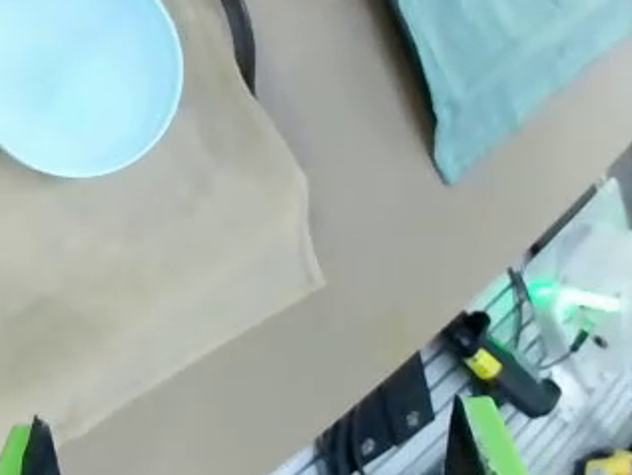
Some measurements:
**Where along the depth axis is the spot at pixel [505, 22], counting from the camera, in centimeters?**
58.0 cm.

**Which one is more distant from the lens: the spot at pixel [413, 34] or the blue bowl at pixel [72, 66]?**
The spot at pixel [413, 34].

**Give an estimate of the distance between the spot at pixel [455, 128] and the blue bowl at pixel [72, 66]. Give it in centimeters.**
32.4 cm.

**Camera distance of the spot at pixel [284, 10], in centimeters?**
47.3 cm.

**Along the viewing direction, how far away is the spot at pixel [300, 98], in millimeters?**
483 mm.

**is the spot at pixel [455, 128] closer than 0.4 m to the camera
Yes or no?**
No.

